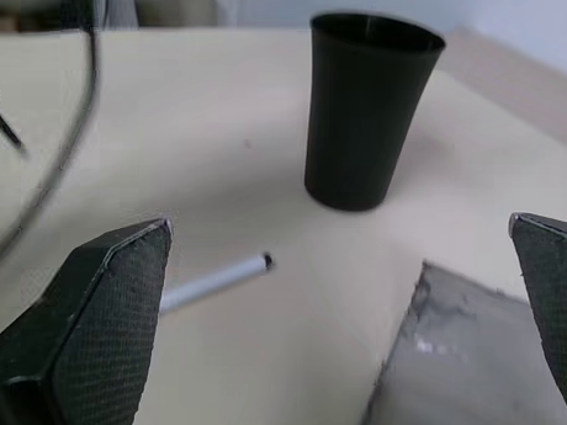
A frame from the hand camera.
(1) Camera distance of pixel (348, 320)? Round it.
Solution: 25 cm
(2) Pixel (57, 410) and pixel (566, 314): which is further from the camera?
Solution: Pixel (566, 314)
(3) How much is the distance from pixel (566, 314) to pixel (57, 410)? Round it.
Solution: 8 cm
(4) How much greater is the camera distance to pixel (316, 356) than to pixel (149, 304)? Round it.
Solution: 14 cm
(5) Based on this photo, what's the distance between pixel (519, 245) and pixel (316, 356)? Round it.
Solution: 15 cm
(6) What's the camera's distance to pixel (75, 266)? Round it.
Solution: 7 cm
